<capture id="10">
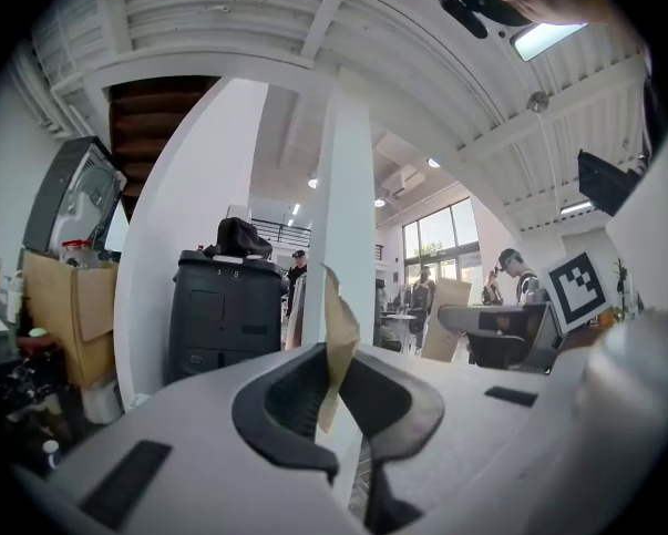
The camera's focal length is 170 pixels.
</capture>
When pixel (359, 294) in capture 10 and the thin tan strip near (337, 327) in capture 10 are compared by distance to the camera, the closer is the thin tan strip near (337, 327) in capture 10.
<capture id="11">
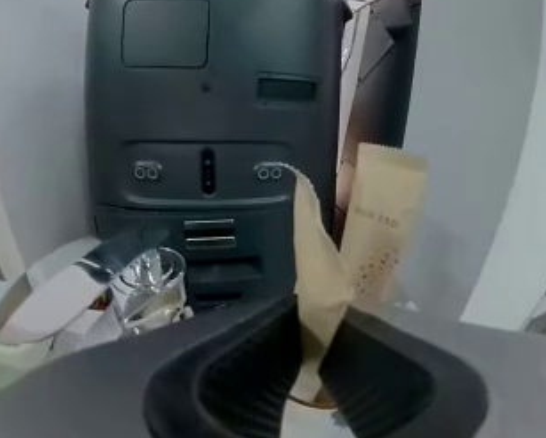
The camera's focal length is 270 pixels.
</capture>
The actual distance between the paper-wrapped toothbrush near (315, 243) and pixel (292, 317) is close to 31 millimetres.
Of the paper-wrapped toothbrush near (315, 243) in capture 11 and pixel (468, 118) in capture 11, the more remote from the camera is pixel (468, 118) in capture 11.
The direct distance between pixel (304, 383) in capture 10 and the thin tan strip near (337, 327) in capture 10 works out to 37 millimetres.
